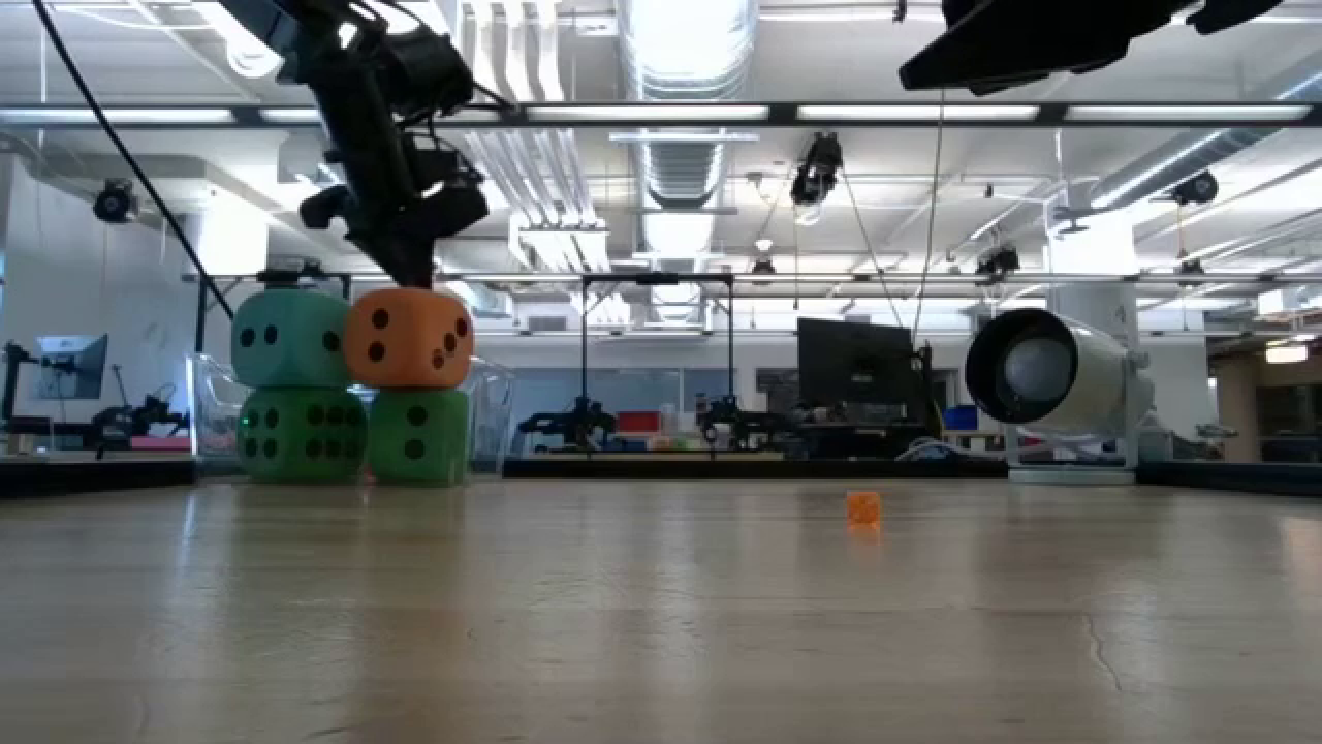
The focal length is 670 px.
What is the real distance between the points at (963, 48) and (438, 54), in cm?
45.9
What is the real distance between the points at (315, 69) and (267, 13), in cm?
5.4
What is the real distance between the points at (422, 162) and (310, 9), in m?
0.138
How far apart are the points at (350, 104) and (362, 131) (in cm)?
2.2
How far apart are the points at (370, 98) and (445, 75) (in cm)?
7.5
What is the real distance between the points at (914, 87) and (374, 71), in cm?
43.9
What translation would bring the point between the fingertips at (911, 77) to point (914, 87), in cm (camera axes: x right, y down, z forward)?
0.2, 0.4, 0.2
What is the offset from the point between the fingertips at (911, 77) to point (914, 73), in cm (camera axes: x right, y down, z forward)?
-0.1, 0.0, -0.5
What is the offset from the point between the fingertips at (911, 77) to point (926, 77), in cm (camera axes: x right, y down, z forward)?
0.5, 0.2, -0.5
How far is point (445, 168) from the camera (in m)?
0.636
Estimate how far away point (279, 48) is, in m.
0.553
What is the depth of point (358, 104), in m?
0.546
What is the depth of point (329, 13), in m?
0.522
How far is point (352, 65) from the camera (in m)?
0.537
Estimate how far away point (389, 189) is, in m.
0.584
